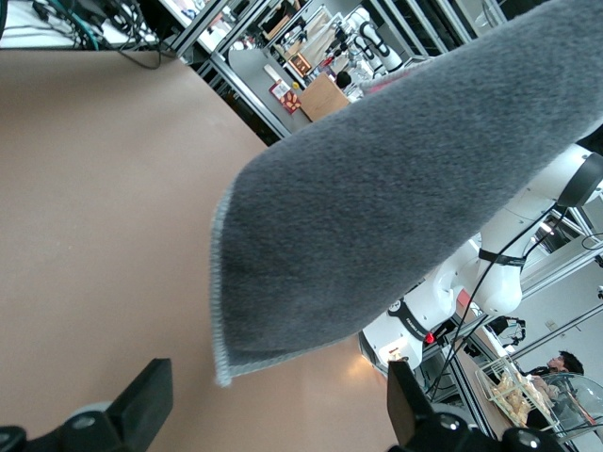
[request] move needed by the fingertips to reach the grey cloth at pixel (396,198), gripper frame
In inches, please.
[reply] Right: 2.1 inches, up: 3.0 inches and forward: 0.5 inches.
